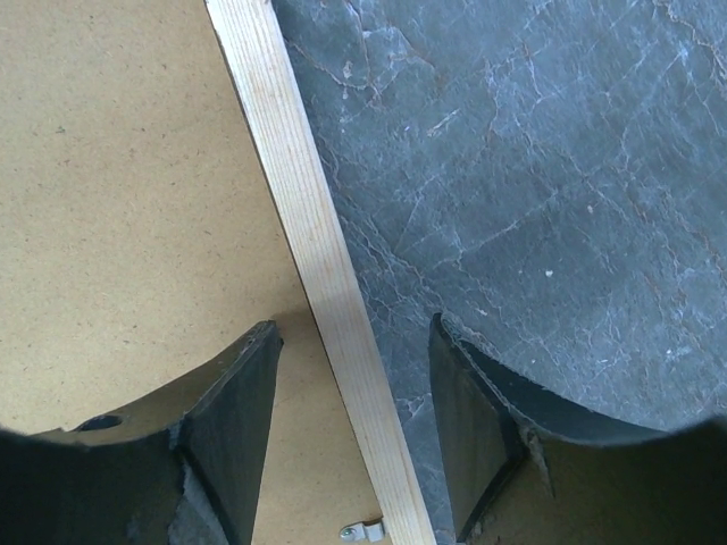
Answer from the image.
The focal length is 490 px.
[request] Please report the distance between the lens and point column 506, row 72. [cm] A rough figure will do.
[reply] about 15 centimeters
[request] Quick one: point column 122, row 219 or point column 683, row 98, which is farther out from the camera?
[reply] point column 683, row 98
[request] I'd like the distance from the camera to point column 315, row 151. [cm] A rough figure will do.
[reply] about 14 centimeters
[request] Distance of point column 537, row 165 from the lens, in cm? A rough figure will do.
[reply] about 16 centimeters
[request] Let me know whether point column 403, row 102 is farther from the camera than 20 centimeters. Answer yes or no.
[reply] no
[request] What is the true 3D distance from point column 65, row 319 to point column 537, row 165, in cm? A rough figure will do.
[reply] about 16 centimeters
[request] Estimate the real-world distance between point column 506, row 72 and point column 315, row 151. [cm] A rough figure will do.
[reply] about 7 centimeters
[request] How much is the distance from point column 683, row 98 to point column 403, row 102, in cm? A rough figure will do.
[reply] about 10 centimeters
